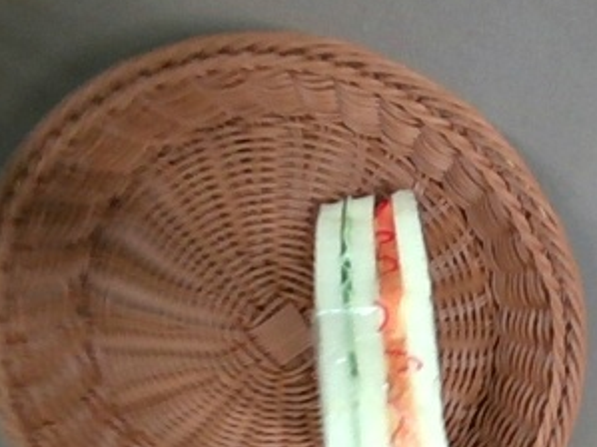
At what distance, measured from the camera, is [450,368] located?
377mm

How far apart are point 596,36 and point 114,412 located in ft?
1.003

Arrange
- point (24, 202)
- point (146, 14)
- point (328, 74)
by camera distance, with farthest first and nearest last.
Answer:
point (146, 14), point (24, 202), point (328, 74)

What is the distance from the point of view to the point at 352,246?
1.101 ft

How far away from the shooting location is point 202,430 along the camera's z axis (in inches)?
16.00

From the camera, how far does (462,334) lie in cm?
37.2

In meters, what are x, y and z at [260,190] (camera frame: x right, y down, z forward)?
(-0.017, -0.014, 0.372)

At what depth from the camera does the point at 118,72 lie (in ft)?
1.124

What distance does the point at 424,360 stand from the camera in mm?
303

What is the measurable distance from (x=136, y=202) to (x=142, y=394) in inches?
3.97

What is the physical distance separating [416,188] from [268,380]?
122 millimetres

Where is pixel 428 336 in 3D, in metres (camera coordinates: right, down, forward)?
(0.053, 0.046, 0.308)

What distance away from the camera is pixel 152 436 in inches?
16.33

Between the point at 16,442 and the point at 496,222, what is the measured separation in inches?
10.02

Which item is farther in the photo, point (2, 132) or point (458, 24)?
point (2, 132)

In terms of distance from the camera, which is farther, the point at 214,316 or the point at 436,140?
the point at 214,316

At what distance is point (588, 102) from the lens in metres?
0.361

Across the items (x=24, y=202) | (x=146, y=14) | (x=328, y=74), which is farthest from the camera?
(x=146, y=14)

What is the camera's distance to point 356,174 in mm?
366

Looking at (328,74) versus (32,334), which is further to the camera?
(32,334)

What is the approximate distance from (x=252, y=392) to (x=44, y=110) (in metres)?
0.171

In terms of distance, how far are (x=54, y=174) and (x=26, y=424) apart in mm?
125

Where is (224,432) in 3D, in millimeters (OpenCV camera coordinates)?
(-39, 110, 405)
